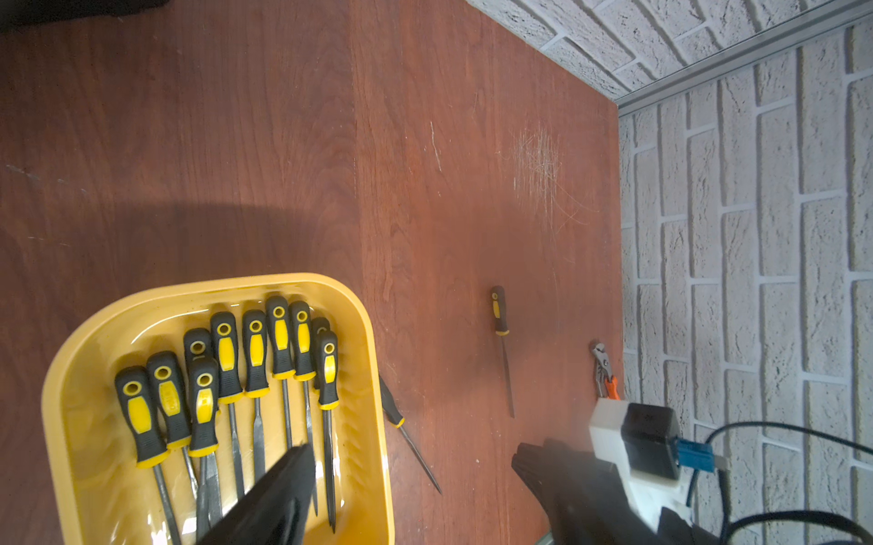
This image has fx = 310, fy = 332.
**Question:** Determine the left-right offset of the shallow yellow plastic tub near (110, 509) from the fingertips. Round it. Say it as you would aloud.
**Answer:** Eighteen centimetres left.

**Question:** I want to point straight at the shallow yellow plastic tub. In my camera view, up or down?
**Answer:** Down.

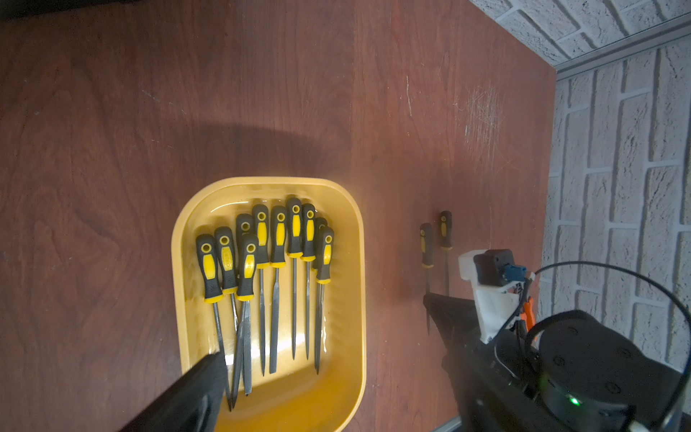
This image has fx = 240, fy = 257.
**Question:** Determine the left-right offset of the shallow yellow plastic tub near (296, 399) from the fingertips. Round it. Say it as you would aloud.
**Answer:** Five centimetres left.

**Question:** I want to point straight at the shallow yellow plastic tub. In my camera view, up or down?
**Answer:** Down.

